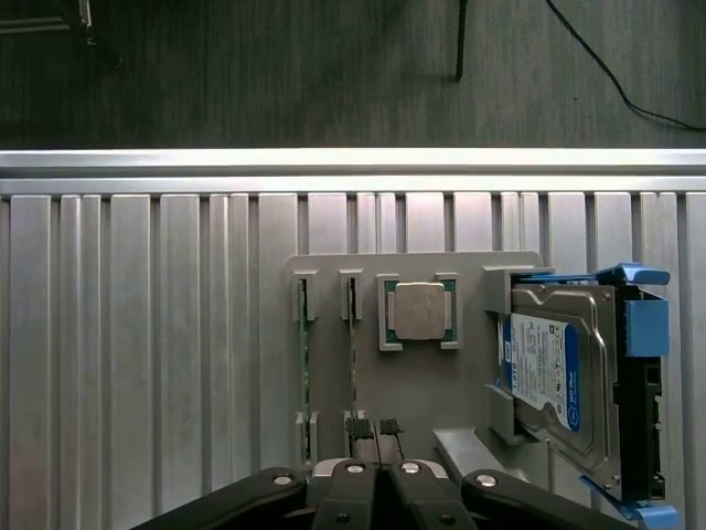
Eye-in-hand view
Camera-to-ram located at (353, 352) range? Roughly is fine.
about 333 mm
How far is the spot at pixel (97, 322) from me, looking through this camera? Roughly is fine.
about 345 mm
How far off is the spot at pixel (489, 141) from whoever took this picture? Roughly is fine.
about 1231 mm
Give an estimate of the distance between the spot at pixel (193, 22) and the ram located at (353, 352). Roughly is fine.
about 1230 mm
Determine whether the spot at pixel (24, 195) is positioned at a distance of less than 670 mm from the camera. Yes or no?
yes
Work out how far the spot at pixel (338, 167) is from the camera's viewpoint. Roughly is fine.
about 357 mm
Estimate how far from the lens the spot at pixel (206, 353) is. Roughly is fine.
about 348 mm
